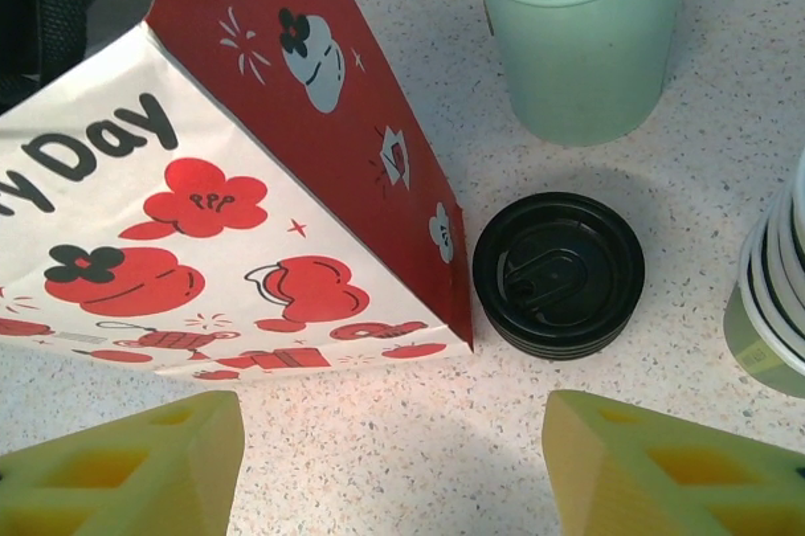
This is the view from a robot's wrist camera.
Operator: The bag at (219, 204) is the target. Which way does the black lid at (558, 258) have to move in the image to reach it, right or left?
A. left
B. right
Robot: A. left
Operator: Picture-wise, does getting the bag at (219, 204) to the cup require moving it down or up?
A. up
B. down
Robot: A. up
Operator: If the gripper picked up the bag at (219, 204), would it bring it closer to the camera or farther from the camera to place it at the black lid?
A. closer
B. farther
Robot: B. farther
Operator: Based on the image, should the gripper go left or right to retreat from the cup?
A. right
B. left
Robot: B. left
Operator: Thinking about the bag at (219, 204), would the cup need to go farther away from the camera or closer to the camera to end up in the same spot?
A. farther
B. closer
Robot: B. closer
Operator: Down or up: in the picture, where is the black lid compared with the cup?
A. up
B. down
Robot: B. down
